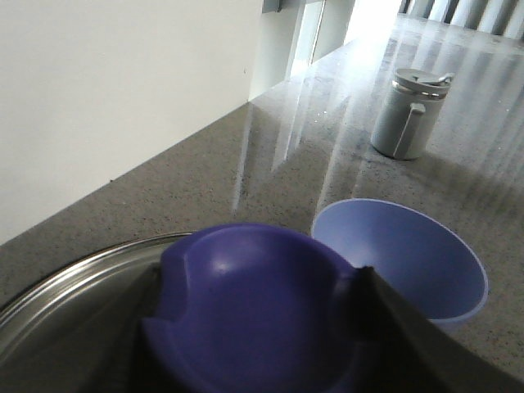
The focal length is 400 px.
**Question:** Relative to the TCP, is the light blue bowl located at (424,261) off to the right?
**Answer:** Yes

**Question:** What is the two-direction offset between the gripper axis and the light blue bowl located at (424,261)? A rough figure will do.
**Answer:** Right 0.17 m, then down 0.15 m

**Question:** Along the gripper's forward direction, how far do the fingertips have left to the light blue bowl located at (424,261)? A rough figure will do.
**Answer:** 0.25 m

